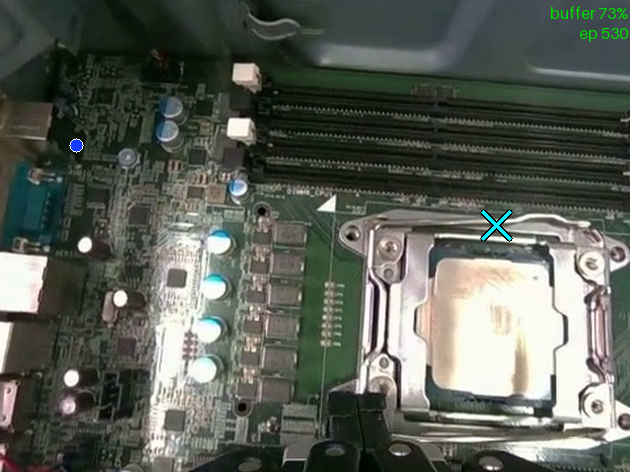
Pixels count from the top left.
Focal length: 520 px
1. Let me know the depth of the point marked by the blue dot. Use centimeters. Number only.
18.5
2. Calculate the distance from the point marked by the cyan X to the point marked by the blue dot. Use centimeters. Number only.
15.1
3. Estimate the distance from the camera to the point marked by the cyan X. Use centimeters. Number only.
18.2
